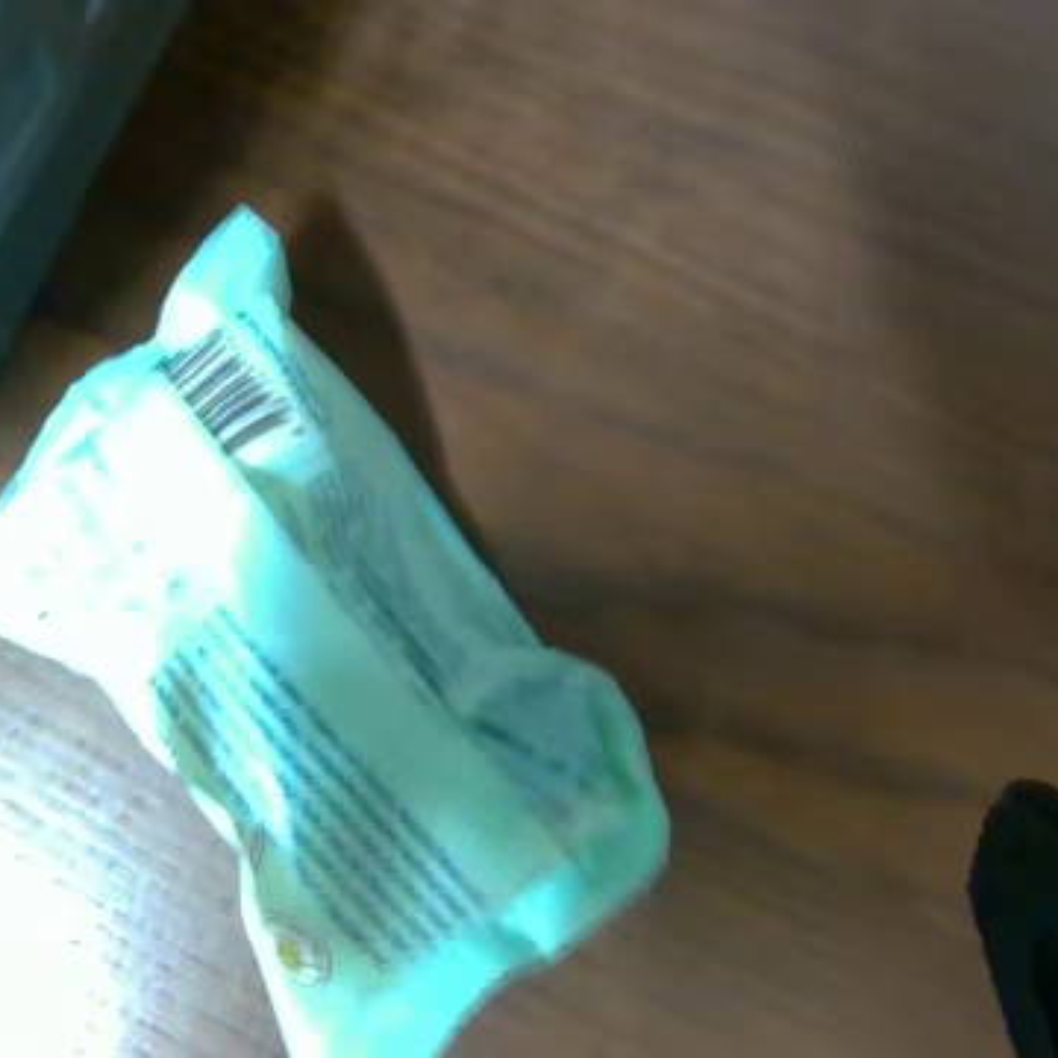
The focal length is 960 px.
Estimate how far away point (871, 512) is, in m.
0.18
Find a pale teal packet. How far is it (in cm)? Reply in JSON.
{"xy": [216, 553], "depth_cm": 13.9}
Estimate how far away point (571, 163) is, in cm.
18.7
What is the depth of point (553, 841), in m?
0.14
